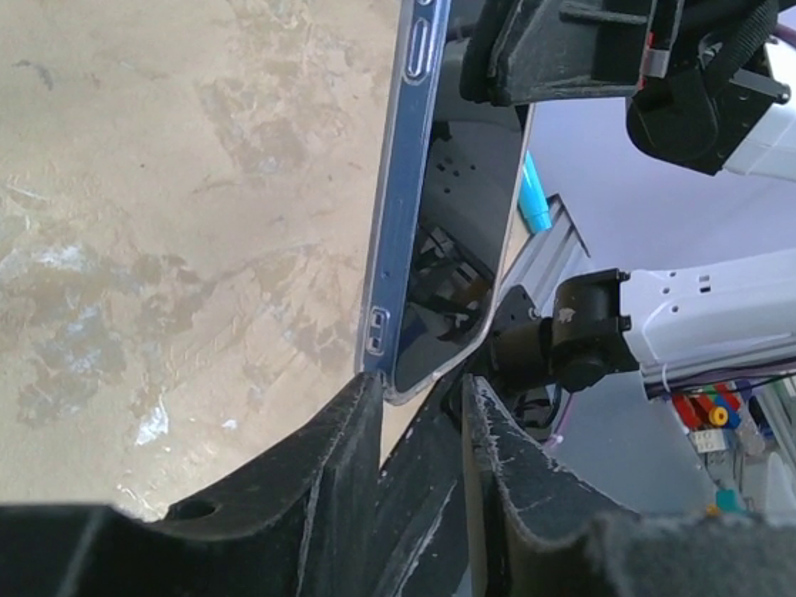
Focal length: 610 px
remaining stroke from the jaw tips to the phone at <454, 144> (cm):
4.7
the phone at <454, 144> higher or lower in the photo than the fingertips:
higher
